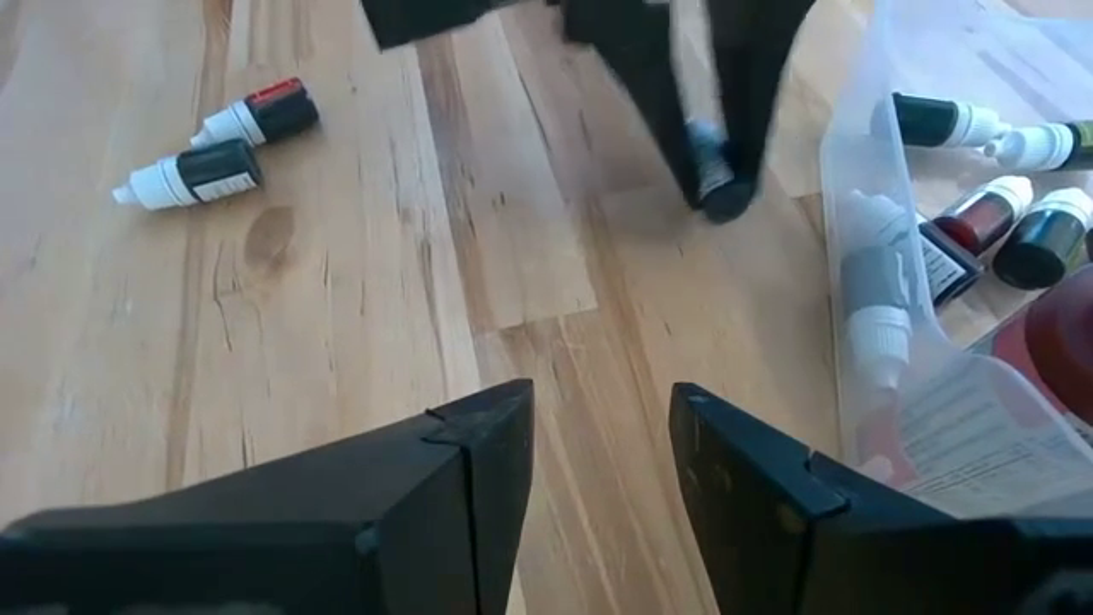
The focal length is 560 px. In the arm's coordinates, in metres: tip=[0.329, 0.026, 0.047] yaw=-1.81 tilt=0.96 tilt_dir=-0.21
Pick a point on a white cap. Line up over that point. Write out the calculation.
White cap: pixel (878, 325)
Going straight down, the gripper lands at: (604, 489)
Gap right in the picture ~ 0.081 m
Gap up in the picture ~ 0.041 m
Picture right, in the arm's axes = (cos(yaw), sin(yaw)) = (cos(-1.81), sin(-1.81)) = (-0.237, -0.972)
Picture up, in the arm's axes = (-sin(yaw), cos(yaw)) = (0.972, -0.237)
Move = gap right * picture right + gap up * picture up = 0.081 * (-0.237, -0.972) + 0.041 * (0.972, -0.237) = (0.021, -0.088) m
New position = tip + move = (0.329, 0.026) + (0.021, -0.088) = (0.350, -0.062) m
Length of the move = sqrt(0.021**2 + (-0.088)**2) = 0.090 m
Lined up before the move (within 0.02 m)? 0.090 >= 0.02, so no
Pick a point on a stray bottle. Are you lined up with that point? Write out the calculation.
Stray bottle: pixel (987, 210)
Going straight down, the gripper lands at: (604, 489)
Gap right in the picture ~ 0.133 m
Gap up in the picture ~ 0.087 m
Picture right, in the arm's axes = (cos(yaw), sin(yaw)) = (cos(-1.81), sin(-1.81)) = (-0.237, -0.972)
Picture up, in the arm's axes = (-sin(yaw), cos(yaw)) = (0.972, -0.237)
Move = gap right * picture right + gap up * picture up = 0.133 * (-0.237, -0.972) + 0.087 * (0.972, -0.237) = (0.053, -0.150) m
New position = tip + move = (0.329, 0.026) + (0.053, -0.150) = (0.382, -0.124) m
Length of the move = sqrt(0.053**2 + (-0.150)**2) = 0.159 m
Lined up (within 0.02 m)? 0.159 >= 0.02, so no
